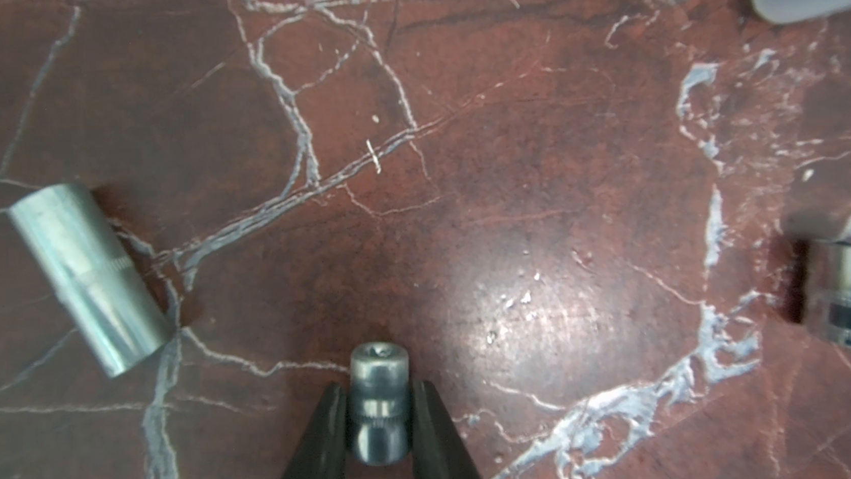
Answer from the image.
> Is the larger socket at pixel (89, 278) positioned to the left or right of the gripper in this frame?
Left
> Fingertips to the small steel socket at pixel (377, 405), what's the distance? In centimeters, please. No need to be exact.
~1 centimeter
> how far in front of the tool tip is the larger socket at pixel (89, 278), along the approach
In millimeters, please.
~7 millimeters
